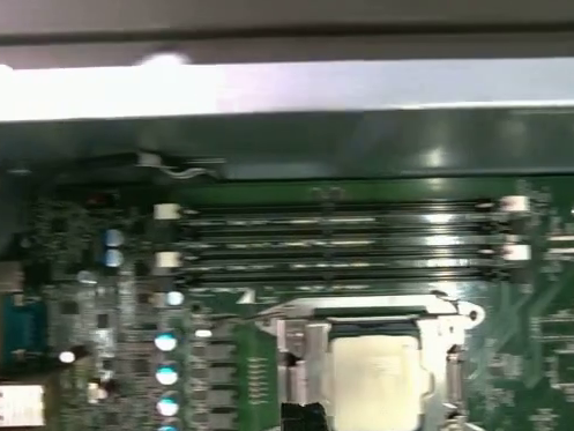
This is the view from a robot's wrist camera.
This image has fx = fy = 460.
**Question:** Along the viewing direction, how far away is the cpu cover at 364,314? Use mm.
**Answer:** 204 mm

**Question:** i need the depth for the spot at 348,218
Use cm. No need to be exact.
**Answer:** 21 cm

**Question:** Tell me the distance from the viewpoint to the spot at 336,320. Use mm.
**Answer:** 202 mm

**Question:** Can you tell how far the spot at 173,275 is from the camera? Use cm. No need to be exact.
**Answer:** 19 cm

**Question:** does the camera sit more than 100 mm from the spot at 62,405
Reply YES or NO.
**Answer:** YES

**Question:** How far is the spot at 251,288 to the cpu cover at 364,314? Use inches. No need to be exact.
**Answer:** 2 in

